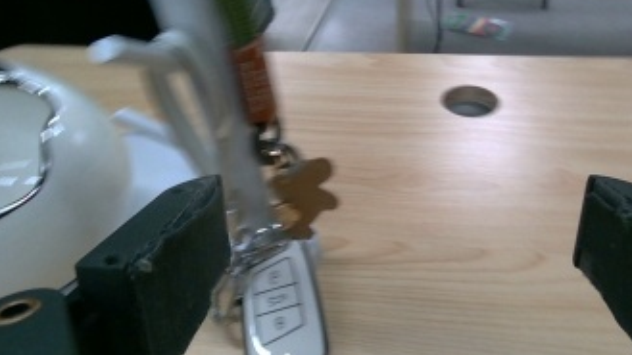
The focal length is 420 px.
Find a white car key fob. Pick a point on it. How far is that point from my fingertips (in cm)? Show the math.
Where the fingertips would meet: at (401, 196), depth: about 11.2 cm
White car key fob: at (283, 321), depth: about 19.9 cm
Ahead = object depth - fingertip depth = 19.9 - 11.2 = 8.7 cm
Right of the fingertips: about -4.9 cm
Down from the fingertips: about 6.5 cm
Straight-line distance = sqrt(ahead^2 + right^2 + down^2) = sqrt(8.7^2 + (-4.9)^2 + 6.5^2) = 11.9 cm
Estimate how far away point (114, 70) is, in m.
0.442
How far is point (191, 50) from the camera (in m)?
0.147
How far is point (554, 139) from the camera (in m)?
0.323
